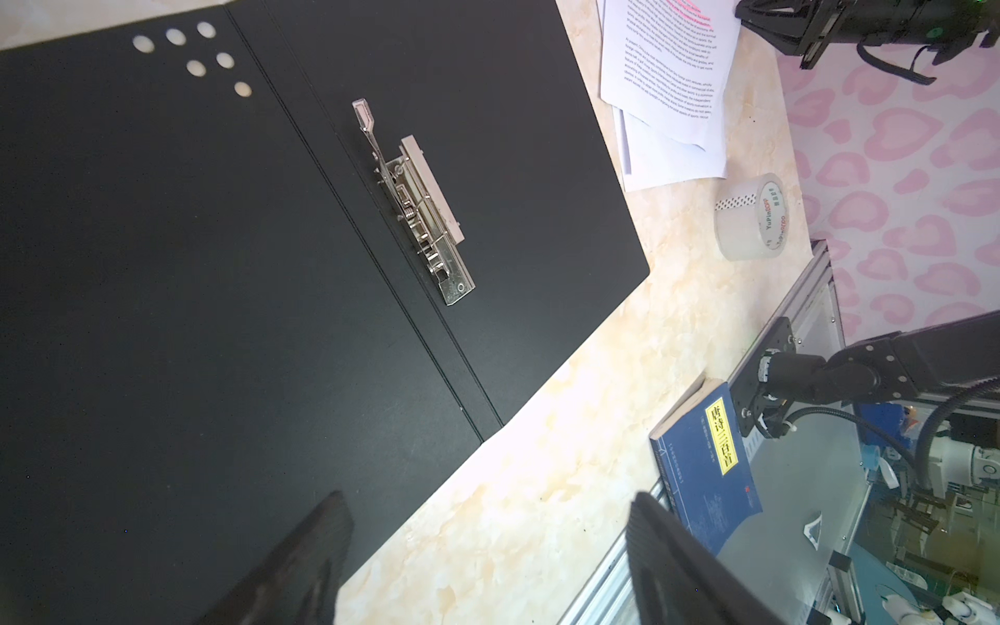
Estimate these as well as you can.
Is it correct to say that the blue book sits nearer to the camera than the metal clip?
no
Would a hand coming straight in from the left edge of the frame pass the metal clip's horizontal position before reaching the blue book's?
yes
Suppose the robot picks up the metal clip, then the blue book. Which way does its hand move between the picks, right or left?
right
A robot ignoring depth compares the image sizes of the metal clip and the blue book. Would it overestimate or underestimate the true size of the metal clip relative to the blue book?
overestimate
